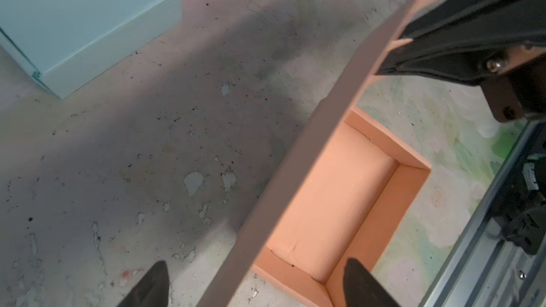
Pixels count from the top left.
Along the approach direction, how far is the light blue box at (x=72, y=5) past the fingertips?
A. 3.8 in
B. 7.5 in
B. 7.5 in
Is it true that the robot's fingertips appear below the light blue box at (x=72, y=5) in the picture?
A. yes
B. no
A. yes
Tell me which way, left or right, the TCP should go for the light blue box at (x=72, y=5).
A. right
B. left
B. left
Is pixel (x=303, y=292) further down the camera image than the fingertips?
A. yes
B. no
A. yes
